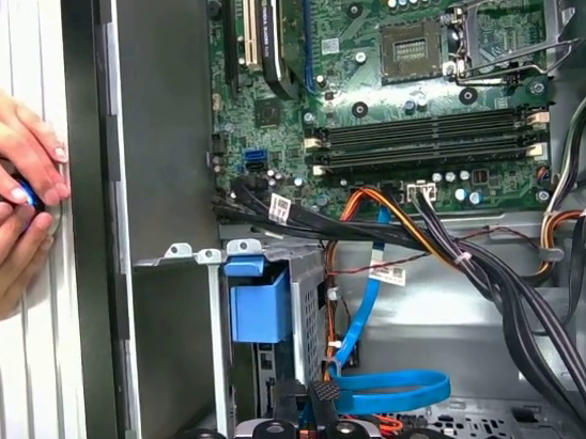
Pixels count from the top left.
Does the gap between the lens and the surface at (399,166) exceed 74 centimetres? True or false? False
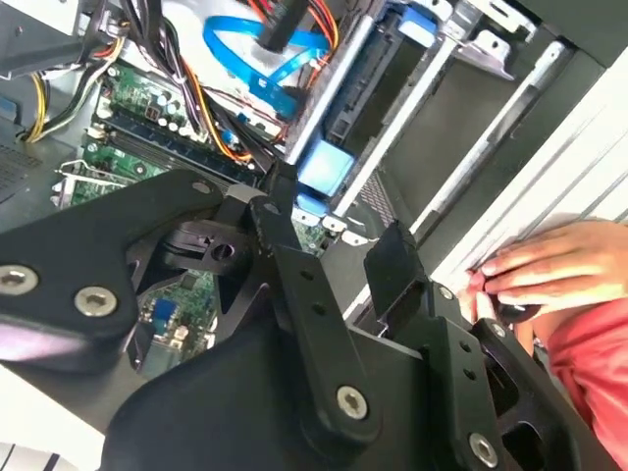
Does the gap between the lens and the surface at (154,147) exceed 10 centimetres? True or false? True
